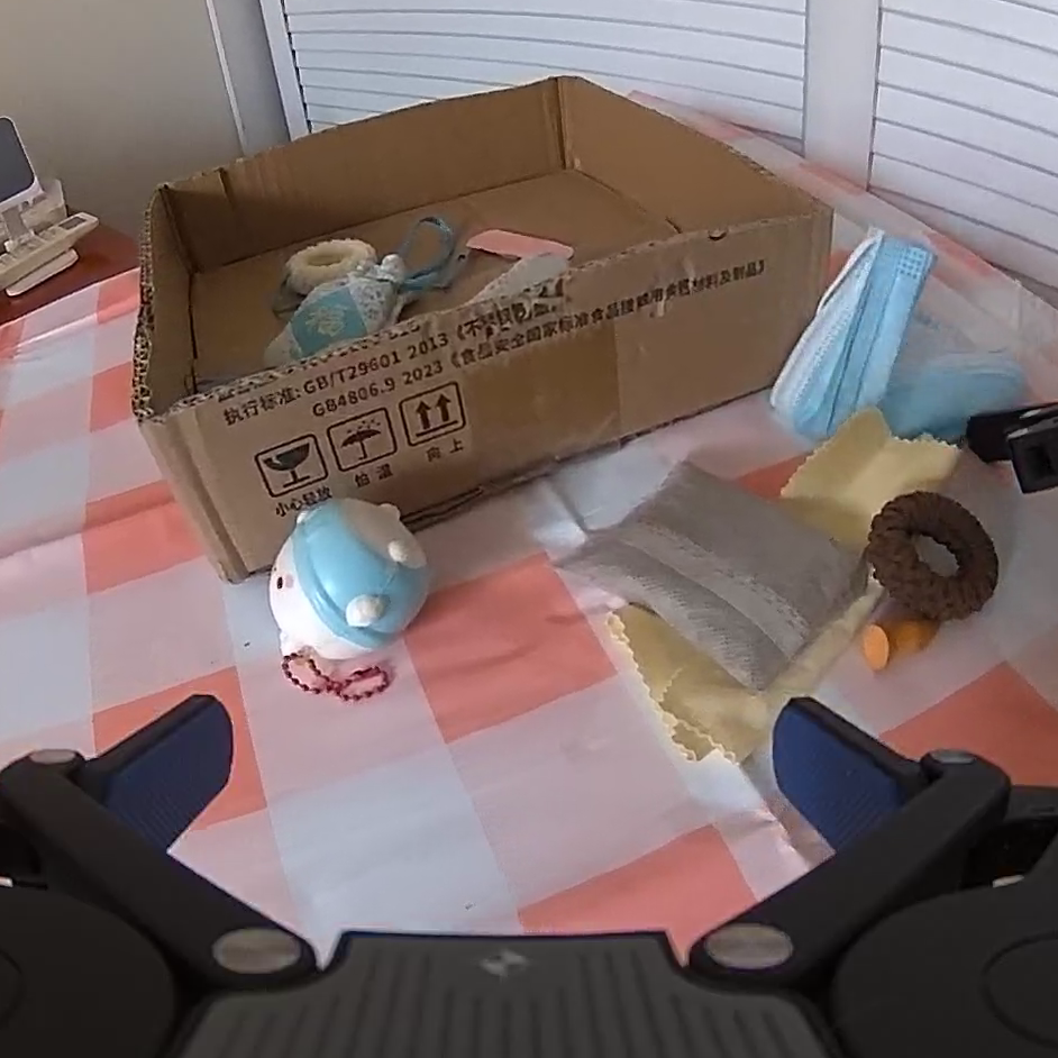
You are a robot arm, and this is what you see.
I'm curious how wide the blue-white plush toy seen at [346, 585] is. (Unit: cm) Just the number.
4.7
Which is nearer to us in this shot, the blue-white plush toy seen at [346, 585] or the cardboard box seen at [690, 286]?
blue-white plush toy
